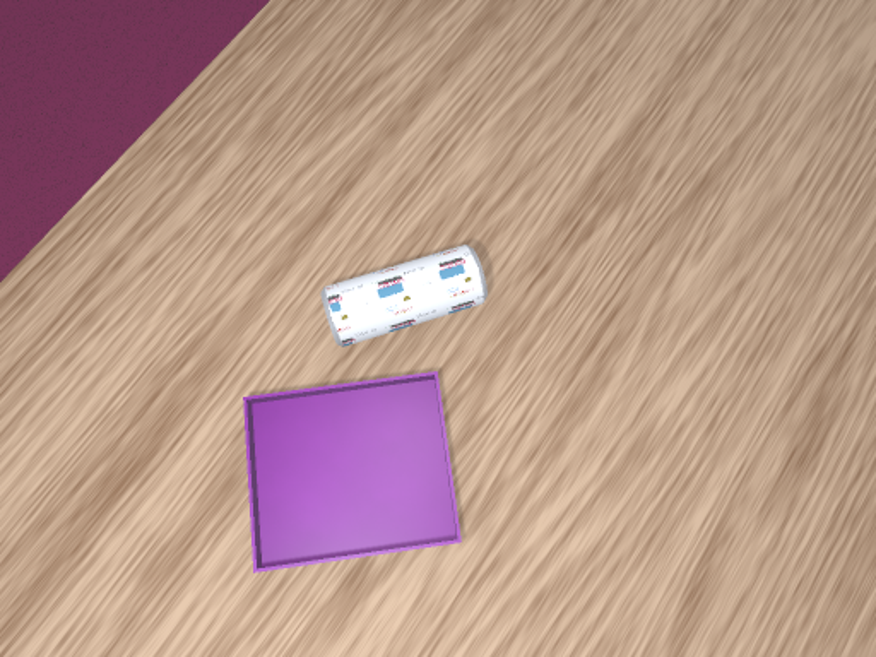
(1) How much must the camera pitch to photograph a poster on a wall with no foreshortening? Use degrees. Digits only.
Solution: 73
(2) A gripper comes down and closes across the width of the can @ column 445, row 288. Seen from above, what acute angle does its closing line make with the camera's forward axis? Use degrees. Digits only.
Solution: 18
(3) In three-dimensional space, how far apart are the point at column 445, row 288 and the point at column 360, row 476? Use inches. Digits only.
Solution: 7
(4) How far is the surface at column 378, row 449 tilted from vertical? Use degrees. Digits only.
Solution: 90
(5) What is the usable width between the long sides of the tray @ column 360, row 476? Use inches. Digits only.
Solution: 5
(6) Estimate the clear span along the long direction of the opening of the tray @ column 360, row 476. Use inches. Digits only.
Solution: 6
